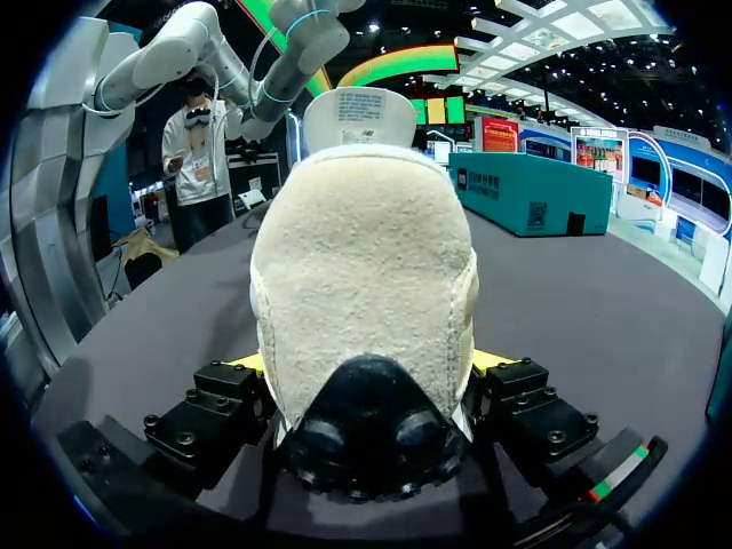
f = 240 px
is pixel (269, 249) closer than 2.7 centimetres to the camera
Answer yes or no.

no

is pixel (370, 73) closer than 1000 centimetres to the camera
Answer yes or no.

yes

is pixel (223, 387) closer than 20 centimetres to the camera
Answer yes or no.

yes

